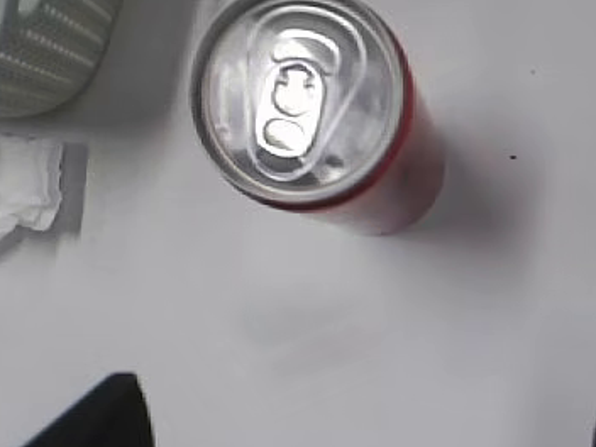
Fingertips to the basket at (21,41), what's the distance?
roughly 23.0 centimetres

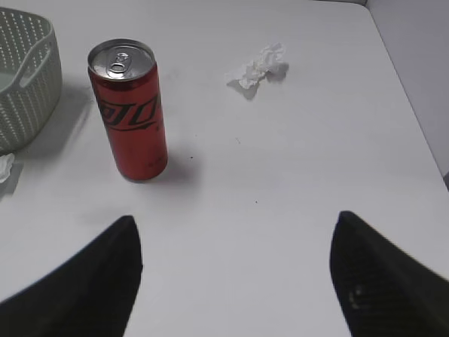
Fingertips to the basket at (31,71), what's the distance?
roughly 36.7 centimetres

